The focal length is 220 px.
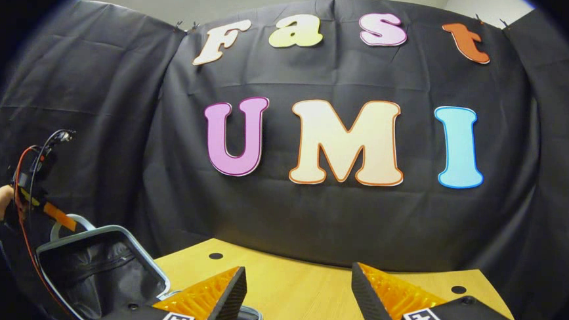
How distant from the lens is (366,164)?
0.605 m

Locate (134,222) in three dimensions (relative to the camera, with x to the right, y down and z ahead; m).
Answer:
(-0.668, 0.287, 0.711)

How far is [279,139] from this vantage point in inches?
27.22

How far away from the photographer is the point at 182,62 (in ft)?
3.039

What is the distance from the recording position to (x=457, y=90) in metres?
0.524

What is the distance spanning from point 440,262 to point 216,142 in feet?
3.059

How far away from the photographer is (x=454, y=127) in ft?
1.701

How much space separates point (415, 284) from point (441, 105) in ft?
2.200

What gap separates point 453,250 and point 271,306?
0.612 metres

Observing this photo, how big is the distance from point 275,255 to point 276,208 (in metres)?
0.201

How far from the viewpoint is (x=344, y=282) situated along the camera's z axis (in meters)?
0.502

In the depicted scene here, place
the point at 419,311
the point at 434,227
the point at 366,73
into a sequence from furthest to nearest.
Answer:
the point at 366,73 → the point at 434,227 → the point at 419,311

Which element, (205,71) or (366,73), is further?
(205,71)

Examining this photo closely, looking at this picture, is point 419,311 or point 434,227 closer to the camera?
point 419,311

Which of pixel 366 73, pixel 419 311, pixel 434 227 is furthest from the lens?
pixel 366 73

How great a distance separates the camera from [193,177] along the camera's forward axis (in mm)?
781

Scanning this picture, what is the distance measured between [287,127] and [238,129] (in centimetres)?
17.9

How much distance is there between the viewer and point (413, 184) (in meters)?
0.549

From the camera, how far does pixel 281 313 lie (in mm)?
369

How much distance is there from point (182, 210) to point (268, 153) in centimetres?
47.7

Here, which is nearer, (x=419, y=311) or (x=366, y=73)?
(x=419, y=311)

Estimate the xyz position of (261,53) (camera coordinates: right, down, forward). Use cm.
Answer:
(-10.3, -50.7, 77.6)

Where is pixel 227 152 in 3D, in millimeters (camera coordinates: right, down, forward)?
(-203, -34, 729)
